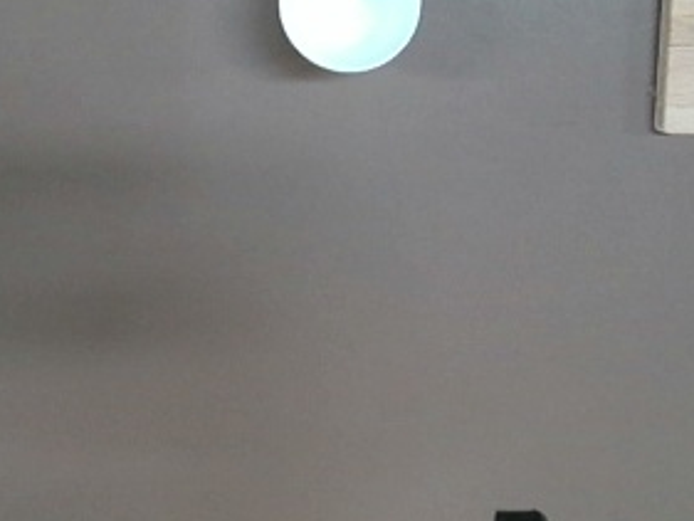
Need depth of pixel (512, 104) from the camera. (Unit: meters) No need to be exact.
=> 0.61
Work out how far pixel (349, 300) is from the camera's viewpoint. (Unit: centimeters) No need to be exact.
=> 63
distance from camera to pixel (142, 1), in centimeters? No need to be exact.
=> 58
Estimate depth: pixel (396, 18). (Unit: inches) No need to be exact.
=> 21
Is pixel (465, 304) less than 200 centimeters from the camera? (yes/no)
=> Yes
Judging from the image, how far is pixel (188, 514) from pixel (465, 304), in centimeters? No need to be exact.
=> 24
